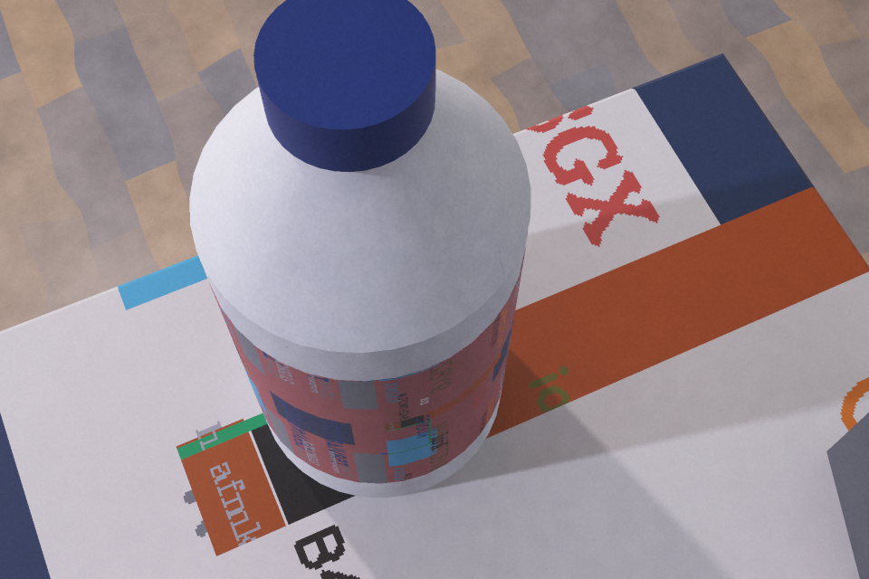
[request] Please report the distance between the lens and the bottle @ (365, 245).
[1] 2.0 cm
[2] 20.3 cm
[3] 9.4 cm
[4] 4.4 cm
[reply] 2
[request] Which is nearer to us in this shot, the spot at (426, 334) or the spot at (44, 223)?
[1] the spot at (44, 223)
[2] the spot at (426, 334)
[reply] 2
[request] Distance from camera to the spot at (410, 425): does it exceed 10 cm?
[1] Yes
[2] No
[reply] 1
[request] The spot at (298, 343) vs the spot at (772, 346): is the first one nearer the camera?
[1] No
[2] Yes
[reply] 2
